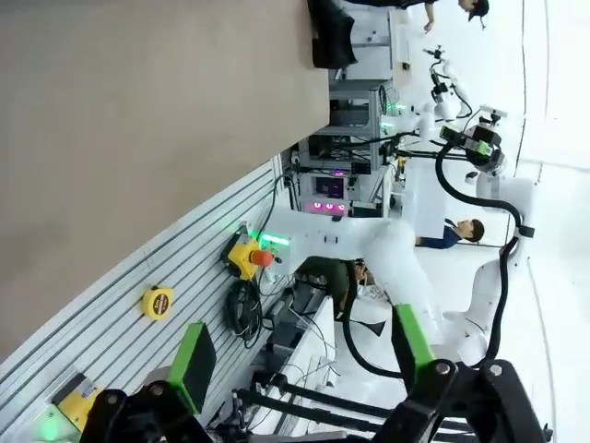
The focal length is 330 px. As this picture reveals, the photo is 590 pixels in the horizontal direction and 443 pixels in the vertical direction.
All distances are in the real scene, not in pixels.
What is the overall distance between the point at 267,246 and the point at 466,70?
142.65 inches

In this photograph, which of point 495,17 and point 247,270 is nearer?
point 247,270

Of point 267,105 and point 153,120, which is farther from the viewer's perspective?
point 267,105

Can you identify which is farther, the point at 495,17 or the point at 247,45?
the point at 495,17

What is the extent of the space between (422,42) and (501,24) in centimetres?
101.1

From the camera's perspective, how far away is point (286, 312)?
108.2 cm

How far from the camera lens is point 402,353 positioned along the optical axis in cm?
11.9

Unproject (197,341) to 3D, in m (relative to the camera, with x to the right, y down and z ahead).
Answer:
(-0.039, 0.045, 0.124)

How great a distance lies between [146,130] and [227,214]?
16.43 inches

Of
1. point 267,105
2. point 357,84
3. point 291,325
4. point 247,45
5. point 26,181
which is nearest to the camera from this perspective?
point 26,181

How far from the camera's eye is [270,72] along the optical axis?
1.916ft

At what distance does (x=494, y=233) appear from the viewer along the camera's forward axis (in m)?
3.592

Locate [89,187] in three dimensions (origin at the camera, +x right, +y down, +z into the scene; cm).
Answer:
(-20.6, -3.9, 29.2)

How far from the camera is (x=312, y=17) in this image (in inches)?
27.78

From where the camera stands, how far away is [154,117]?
357 mm

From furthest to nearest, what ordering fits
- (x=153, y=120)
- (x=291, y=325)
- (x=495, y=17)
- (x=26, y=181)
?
(x=495, y=17)
(x=291, y=325)
(x=153, y=120)
(x=26, y=181)

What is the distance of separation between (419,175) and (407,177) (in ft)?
0.341

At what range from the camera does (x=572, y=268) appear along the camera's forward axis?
9.457 feet

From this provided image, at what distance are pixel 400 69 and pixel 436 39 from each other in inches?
65.33

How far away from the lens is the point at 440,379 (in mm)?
90

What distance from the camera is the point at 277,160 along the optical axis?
0.944 metres

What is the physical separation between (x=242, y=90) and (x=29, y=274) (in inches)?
16.31

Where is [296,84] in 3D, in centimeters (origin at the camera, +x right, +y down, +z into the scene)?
(0.1, -31.0, 68.9)
